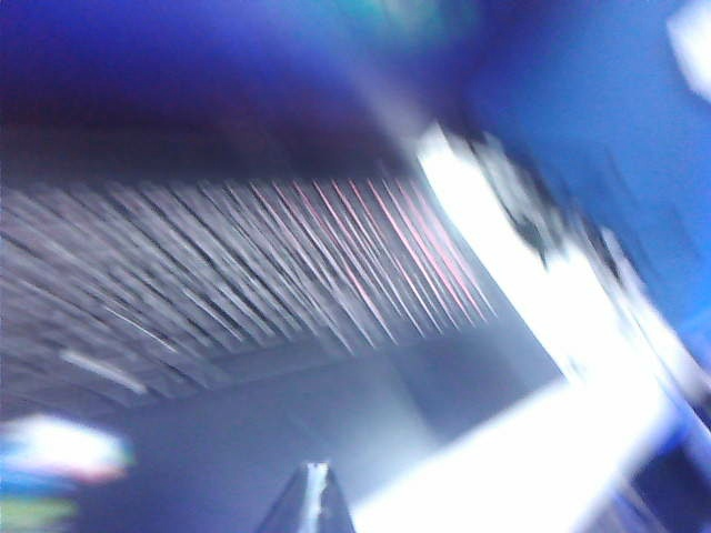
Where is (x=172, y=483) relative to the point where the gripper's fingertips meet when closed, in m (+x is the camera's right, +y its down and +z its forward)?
(-0.063, 0.043, 0.095)

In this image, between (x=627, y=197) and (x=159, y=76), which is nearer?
(x=159, y=76)

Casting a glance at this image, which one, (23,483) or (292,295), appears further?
(292,295)

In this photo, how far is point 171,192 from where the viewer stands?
11.31 inches

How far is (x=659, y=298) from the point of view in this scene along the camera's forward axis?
66.0cm

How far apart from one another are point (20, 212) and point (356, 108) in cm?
30.1

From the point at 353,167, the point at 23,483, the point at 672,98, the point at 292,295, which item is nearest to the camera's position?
the point at 23,483

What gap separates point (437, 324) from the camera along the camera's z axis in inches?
12.80

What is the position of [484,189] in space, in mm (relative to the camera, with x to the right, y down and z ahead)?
(130, -85, 546)

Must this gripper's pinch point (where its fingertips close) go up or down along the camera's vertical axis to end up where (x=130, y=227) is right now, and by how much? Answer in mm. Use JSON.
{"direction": "up", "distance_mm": 59}

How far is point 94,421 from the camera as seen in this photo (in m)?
0.190

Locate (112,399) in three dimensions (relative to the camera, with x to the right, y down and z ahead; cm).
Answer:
(-9.8, 5.1, 19.8)

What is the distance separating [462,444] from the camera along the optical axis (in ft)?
0.904

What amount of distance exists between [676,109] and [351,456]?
2.051 feet

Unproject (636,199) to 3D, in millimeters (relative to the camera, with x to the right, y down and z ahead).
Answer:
(362, -92, 678)

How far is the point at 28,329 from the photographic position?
20.0cm

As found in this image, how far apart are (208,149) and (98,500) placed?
22.5 centimetres

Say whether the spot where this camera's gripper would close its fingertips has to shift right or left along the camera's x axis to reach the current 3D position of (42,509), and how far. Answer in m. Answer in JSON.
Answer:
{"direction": "left", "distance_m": 0.097}

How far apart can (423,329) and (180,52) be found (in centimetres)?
25.4

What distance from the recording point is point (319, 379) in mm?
253

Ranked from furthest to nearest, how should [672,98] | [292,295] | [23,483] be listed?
[672,98] > [292,295] > [23,483]

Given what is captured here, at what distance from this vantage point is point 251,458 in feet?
0.692

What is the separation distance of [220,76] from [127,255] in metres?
0.188

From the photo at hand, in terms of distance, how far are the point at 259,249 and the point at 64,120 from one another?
129mm

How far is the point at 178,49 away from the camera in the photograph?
0.352 meters

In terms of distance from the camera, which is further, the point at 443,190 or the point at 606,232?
the point at 606,232

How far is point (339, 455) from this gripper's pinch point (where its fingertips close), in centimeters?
14.6
